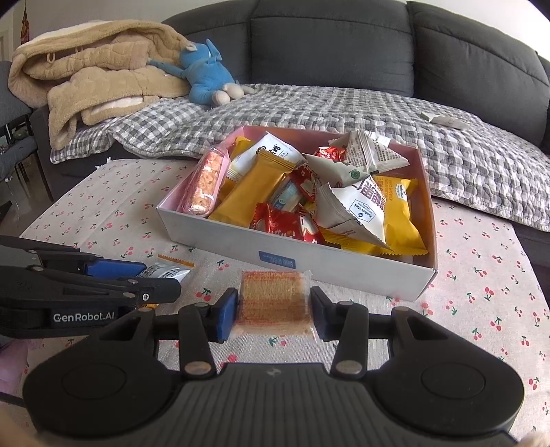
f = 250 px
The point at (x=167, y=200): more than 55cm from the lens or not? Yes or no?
No
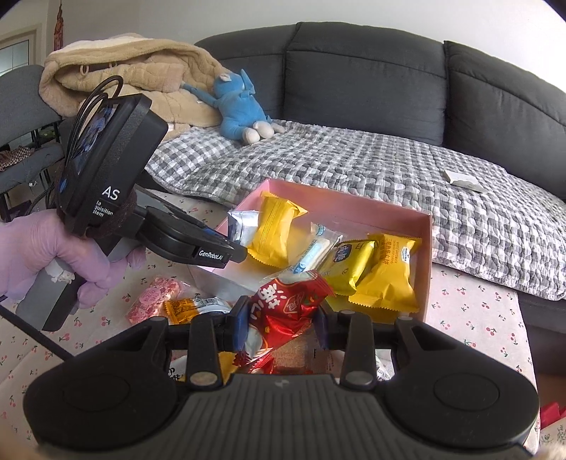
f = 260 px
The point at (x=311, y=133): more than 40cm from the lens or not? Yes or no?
Yes
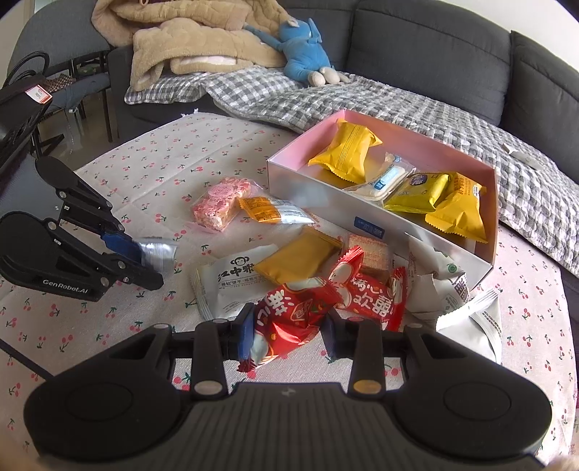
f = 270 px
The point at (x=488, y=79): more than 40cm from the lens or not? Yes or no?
Yes
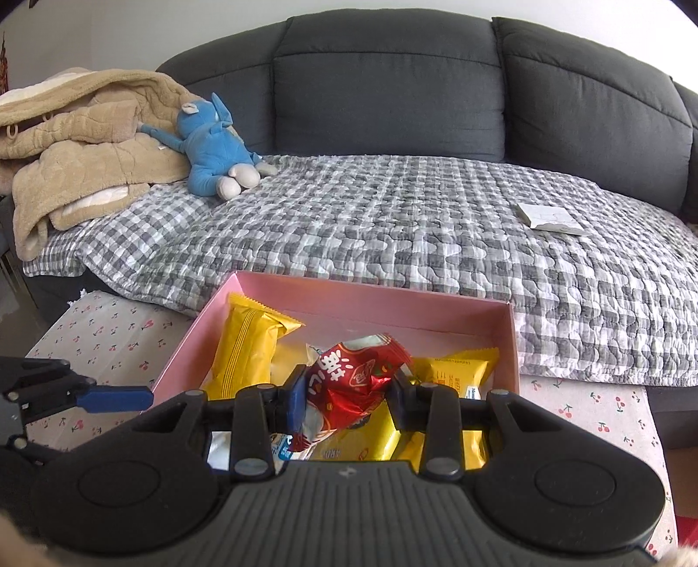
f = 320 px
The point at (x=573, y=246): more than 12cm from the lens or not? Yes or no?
Yes
